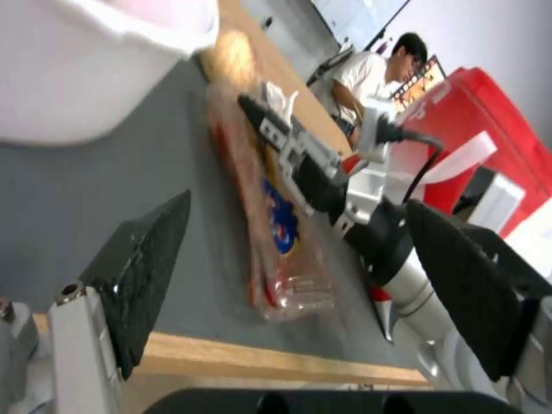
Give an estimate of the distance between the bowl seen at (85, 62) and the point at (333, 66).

approx 232.8 cm

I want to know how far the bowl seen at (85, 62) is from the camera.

That's 11.7 cm.

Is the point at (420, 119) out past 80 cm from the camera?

no

